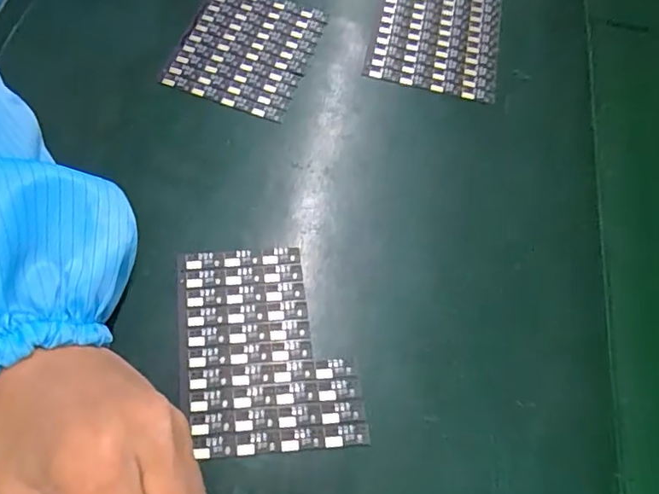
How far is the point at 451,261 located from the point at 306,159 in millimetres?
98

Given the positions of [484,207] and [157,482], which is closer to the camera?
[157,482]

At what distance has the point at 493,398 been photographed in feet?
0.933

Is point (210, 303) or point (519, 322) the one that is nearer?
point (210, 303)

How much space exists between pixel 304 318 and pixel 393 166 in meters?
0.107

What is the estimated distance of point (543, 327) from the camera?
0.309 meters

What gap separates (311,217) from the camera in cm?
30.5

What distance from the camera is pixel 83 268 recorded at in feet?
0.759

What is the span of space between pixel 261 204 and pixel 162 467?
0.150m

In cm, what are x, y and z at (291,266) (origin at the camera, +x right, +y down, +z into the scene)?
(-2.1, 1.0, 29.1)

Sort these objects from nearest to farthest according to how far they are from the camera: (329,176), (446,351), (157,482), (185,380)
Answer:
1. (157,482)
2. (185,380)
3. (446,351)
4. (329,176)

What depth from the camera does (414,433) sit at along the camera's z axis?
26.6 cm

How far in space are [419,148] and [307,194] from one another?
2.99 inches

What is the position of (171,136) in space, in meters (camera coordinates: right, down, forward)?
(-0.094, -0.066, 0.317)

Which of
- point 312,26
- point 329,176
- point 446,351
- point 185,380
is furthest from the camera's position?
point 312,26

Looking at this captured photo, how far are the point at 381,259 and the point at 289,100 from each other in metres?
0.116

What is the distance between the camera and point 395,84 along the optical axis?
14.24 inches

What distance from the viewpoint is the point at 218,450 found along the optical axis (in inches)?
9.82

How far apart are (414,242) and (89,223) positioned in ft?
0.557

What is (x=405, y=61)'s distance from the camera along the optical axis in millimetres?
370

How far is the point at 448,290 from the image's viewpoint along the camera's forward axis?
30.6 centimetres

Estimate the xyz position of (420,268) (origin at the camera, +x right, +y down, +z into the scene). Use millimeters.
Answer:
(47, 11, 307)

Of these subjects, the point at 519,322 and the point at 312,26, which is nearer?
the point at 519,322
